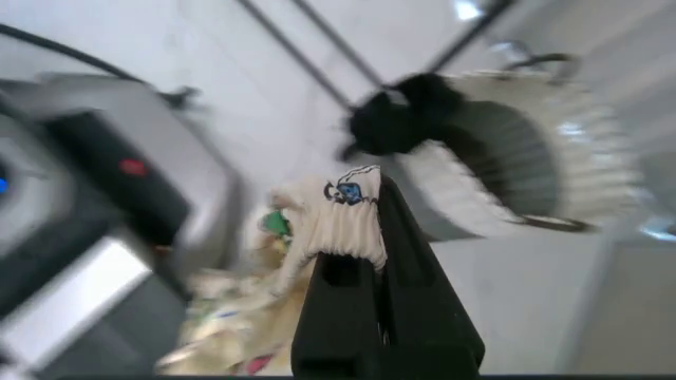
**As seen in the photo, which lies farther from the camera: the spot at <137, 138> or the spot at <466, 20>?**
spot at <466, 20>

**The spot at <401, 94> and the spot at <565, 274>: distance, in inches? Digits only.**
41.8

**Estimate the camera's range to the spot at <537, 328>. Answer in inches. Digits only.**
43.3

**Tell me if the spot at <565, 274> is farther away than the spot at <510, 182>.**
Yes.

